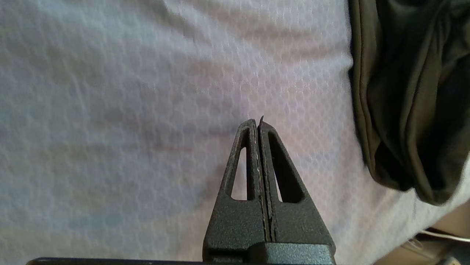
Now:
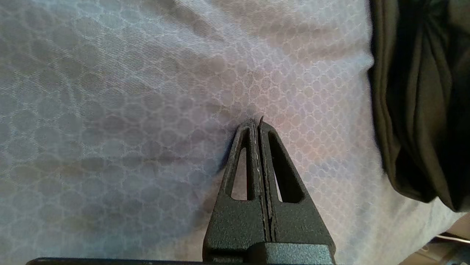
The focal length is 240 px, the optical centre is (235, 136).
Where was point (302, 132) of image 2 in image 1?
[287, 127]
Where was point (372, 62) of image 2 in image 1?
[351, 62]
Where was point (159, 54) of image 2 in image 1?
[153, 55]
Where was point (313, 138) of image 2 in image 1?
[295, 132]
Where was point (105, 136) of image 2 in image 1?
[107, 125]
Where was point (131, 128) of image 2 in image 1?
[129, 119]
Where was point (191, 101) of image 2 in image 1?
[182, 96]
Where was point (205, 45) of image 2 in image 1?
[194, 47]
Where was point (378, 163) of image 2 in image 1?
[359, 157]
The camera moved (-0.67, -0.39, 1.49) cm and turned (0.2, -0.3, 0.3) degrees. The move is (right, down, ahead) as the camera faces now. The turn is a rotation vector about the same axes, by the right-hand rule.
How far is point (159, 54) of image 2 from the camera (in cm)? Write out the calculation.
In image 1: (153, 55)
Lens distortion: small
With the camera's turn undone = (153, 55) rotated by (-0.2, 0.3, -0.3) degrees = (154, 57)
Parallax in x = 154 − 159 = -5 px, too small to triangulate
Depth ≈ 9.3 cm
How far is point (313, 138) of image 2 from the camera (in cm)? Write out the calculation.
In image 1: (295, 132)
Lens distortion: small
With the camera's turn undone = (295, 132) rotated by (-0.2, 0.3, -0.3) degrees = (296, 133)
Parallax in x = 296 − 313 = -17 px
Pixels from centre = 296 − 235 = 61 px
Depth = (focal length × move right − pixels from centre × move ahead) / parallax = (240 × (-0.67) − 61 × 1.49) / (-17) = (-160.8 − 90.89) / (-17) = -251.69 / (-17) = 14.8 cm
